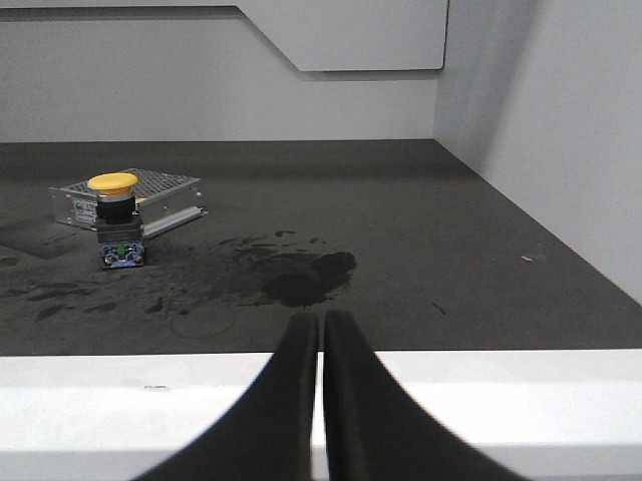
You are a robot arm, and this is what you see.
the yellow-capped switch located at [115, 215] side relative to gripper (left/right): Left.
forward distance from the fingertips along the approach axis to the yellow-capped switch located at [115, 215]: 29 cm.
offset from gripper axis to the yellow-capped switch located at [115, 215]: 17 cm to the left, then 7 cm down.
